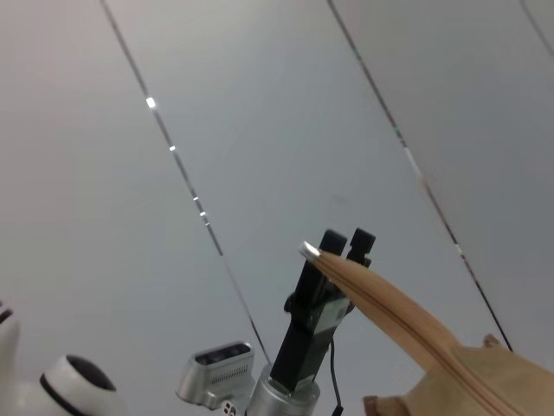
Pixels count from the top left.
Question: Could you work out the distance between the spot at [473, 47] and the spot at [478, 33] (mm)? Reply in plain English.
Answer: Best guess: 32 millimeters.

Question: What is the true 3D distance from the spot at [238, 254] to the spot at [360, 84] (mm)? Reply in plain English.
Answer: Just about 406 millimeters.

Question: how far away is the spot at [304, 129] from the spot at [413, 108]
Report lengths in mm. Reply in plain English.
Answer: Approximately 215 millimeters.

Question: Tell me how far into the scene the spot at [413, 108] sits, measured from the camera. Report lengths in mm. Reply in plain English.
Answer: About 1008 millimeters from the camera.

Question: What's the camera's distance to the spot at [238, 254] (mm)? Reply in plain English.
Answer: It's roughly 918 millimeters from the lens.

